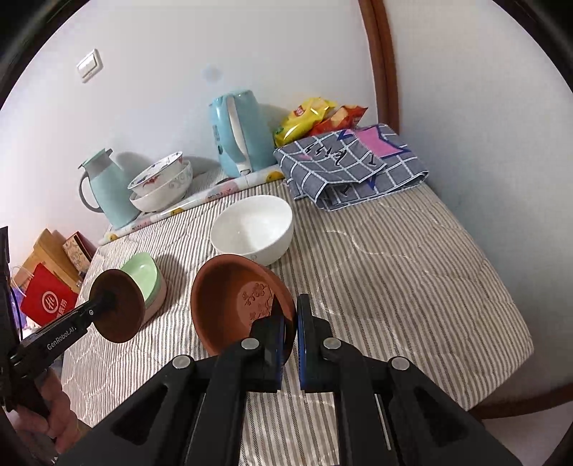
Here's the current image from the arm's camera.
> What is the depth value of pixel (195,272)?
0.347 m
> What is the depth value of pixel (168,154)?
0.556 m
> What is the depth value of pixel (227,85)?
0.462 m
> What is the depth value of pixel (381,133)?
0.407 m
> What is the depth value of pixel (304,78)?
0.481 m
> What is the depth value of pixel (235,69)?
0.434 m
